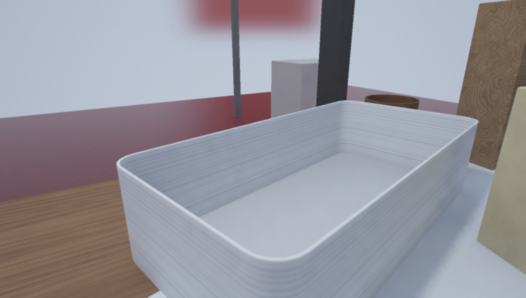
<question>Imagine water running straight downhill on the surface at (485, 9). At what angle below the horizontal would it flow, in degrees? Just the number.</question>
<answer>90</answer>
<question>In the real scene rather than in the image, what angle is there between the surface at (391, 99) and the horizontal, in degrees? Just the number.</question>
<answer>90</answer>
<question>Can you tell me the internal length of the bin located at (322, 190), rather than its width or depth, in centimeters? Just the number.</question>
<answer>30.7</answer>
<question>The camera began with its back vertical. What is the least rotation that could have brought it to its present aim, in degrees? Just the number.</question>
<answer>20</answer>
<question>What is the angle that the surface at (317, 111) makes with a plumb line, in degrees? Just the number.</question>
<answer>0</answer>
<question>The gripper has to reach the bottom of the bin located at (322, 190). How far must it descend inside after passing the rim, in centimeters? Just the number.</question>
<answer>7.4</answer>
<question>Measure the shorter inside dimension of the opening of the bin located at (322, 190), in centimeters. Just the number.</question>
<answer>15.3</answer>
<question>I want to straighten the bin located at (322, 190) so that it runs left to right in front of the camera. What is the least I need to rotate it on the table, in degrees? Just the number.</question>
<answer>45</answer>
